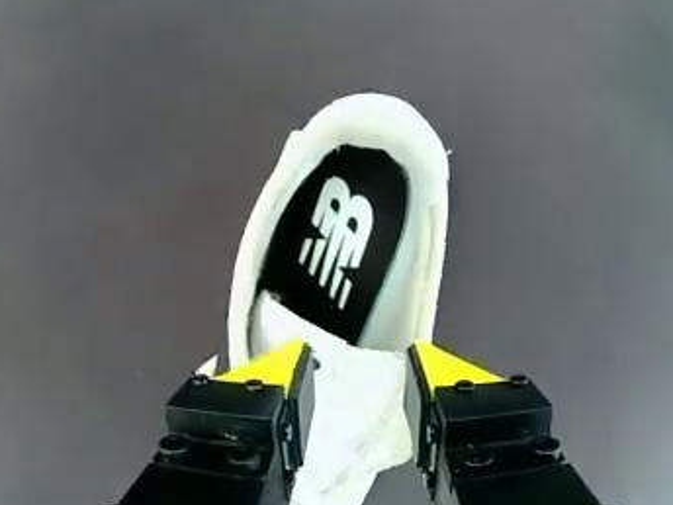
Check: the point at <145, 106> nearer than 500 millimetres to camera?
yep

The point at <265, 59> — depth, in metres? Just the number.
0.226

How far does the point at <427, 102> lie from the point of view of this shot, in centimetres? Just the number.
23.2

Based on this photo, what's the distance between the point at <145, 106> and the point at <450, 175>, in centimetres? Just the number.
19.4

